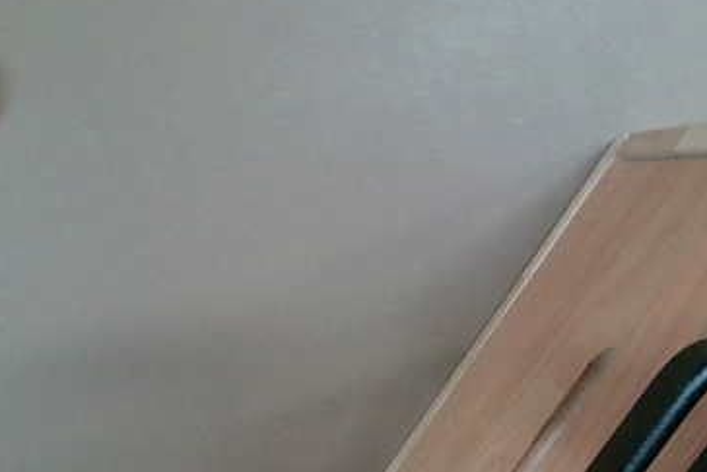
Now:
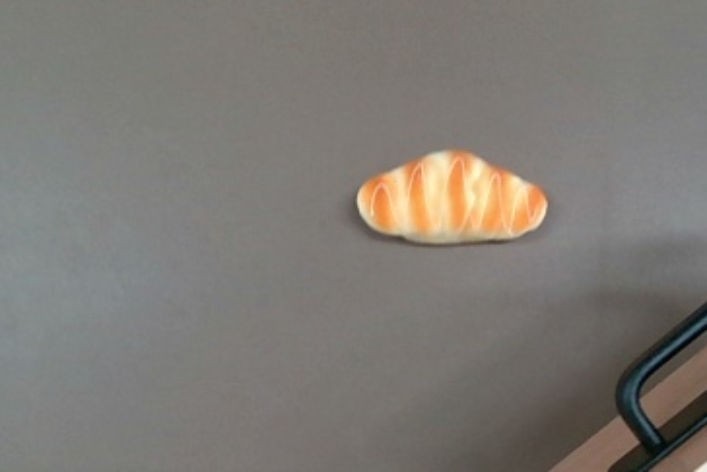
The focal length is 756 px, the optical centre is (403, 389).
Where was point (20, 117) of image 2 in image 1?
out of view
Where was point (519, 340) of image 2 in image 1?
[30, 275]
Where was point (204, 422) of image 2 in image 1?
out of view
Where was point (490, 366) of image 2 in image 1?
[7, 321]
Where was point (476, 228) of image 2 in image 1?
out of view
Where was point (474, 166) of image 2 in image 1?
out of view
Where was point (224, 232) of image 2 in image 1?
out of view
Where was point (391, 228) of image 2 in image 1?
out of view
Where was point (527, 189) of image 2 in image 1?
out of view
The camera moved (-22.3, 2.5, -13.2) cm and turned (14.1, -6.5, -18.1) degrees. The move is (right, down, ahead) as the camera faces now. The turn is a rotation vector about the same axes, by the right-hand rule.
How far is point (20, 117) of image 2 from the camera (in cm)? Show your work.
Same point in image 1: out of view, so can't triangulate
Estimated depth ≈ 55.3 cm
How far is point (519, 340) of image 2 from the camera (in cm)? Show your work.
Same point in image 1: (30, 275)
Lens distortion: small
Corrected for the turn = (30, 275) rotated by (-14.1, 6.5, 18.1) degrees = (159, 370)
Parallax in x = 159 - 519 = -360 px
Pixels from centre = 159 - 403 = -244 px
Depth = (focal length × move right - pixels from centre × move ahead) / parallax = (756 × (-22.3) - (-244) × (-13.2)) / (-360) = (-16858.8 - 3220.8) / (-360) = -20079.6 / (-360) = 55.8 cm
